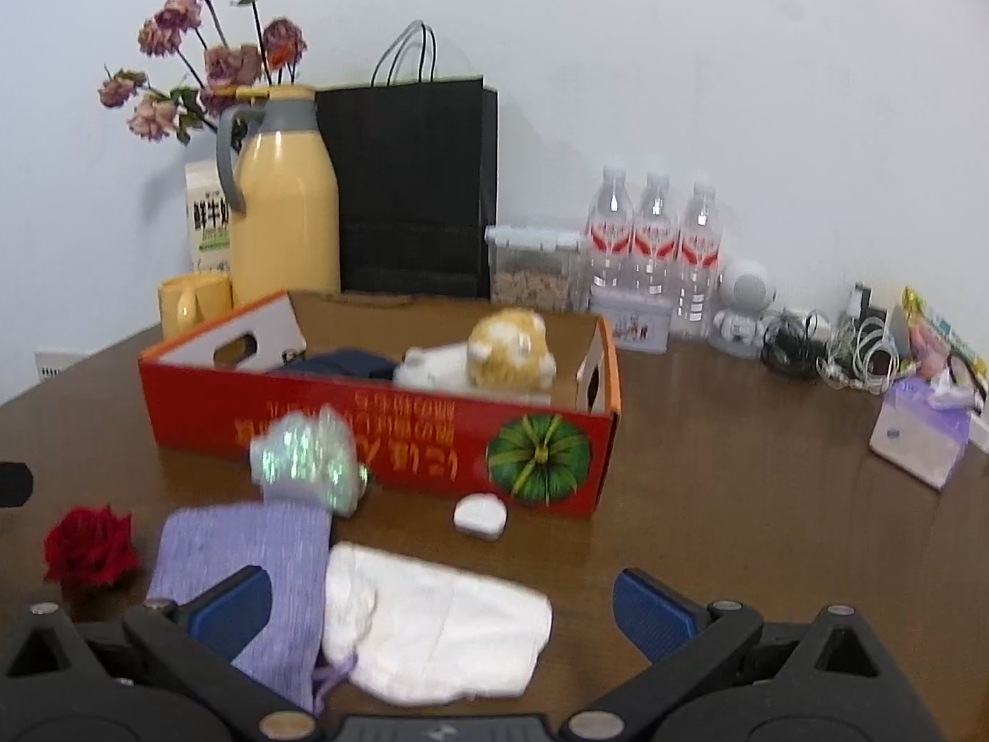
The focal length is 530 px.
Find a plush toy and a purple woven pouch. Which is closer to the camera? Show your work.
Plush toy: pixel (507, 353), depth ≈ 32.6 cm
Purple woven pouch: pixel (205, 544), depth ≈ 24.1 cm
Compare the depths: 24.1 < 32.6
Answer: purple woven pouch
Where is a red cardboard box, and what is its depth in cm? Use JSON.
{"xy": [429, 442], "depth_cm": 30.0}
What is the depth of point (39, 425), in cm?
39.4
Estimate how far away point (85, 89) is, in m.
0.73
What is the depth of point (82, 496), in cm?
30.1
